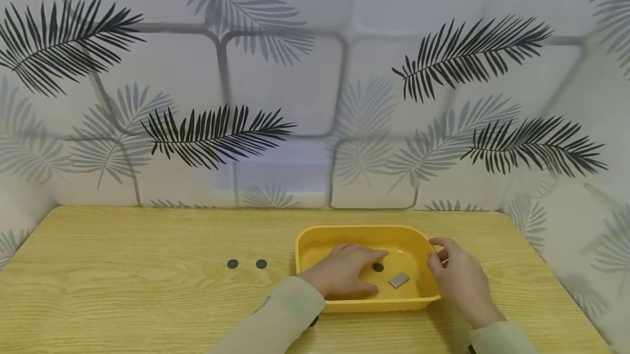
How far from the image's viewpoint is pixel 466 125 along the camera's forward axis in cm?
59.7

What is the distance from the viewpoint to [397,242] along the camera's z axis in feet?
1.99

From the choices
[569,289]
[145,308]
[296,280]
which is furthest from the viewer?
[569,289]

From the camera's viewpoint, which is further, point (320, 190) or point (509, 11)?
point (320, 190)

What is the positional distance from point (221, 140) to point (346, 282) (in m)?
0.35

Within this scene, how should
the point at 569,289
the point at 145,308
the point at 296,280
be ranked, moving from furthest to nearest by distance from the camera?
the point at 569,289, the point at 145,308, the point at 296,280

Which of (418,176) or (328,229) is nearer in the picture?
(328,229)

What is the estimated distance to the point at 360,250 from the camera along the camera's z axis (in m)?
0.52

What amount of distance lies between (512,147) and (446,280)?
0.34 meters

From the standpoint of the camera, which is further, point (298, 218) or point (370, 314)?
point (298, 218)

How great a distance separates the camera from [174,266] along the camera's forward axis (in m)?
0.56

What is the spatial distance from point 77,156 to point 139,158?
10.7 centimetres

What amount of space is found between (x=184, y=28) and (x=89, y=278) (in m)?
0.48

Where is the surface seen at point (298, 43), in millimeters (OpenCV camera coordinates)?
(-25, -224, 484)

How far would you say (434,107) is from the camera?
1.881 ft

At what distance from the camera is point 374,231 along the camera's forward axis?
0.60 m

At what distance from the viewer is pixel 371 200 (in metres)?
0.70

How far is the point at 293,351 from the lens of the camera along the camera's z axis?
46.5 centimetres

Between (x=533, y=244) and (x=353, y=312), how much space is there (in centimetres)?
42.6

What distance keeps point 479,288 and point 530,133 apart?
36.3 centimetres

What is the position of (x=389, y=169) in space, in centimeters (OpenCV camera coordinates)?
(15.3, -1.6, 65.9)

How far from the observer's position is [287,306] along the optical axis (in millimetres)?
405

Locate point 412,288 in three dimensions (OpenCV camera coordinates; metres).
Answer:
(0.171, 0.218, 0.561)
